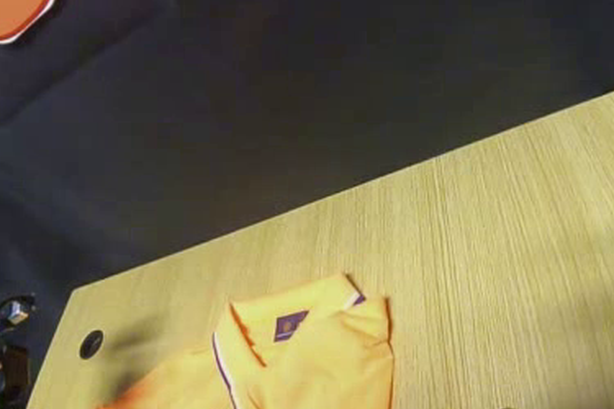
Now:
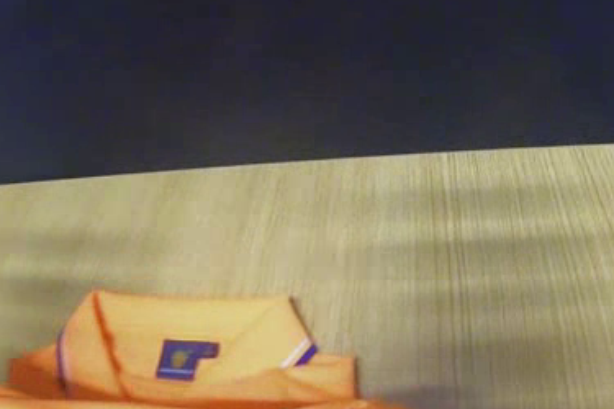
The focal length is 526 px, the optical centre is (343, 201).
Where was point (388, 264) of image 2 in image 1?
[404, 240]
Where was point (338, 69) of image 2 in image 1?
[334, 128]
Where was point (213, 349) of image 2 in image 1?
[305, 314]
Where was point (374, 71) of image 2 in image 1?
[356, 123]
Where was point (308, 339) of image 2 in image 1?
[358, 293]
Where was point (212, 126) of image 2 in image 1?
[277, 184]
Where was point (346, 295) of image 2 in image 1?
[380, 265]
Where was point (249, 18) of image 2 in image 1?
[268, 114]
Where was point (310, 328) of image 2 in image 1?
[359, 287]
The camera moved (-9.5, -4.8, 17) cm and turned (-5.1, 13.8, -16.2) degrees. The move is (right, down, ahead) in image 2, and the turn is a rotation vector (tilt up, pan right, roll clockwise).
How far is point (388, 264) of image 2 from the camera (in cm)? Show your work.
In image 1: (404, 240)
Lens distortion: too large to triangulate
Depth by eye ≈ 32.2 cm
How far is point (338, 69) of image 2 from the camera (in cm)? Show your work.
In image 1: (334, 128)
Lens distortion: too large to triangulate
Depth by eye ≈ 32.1 cm
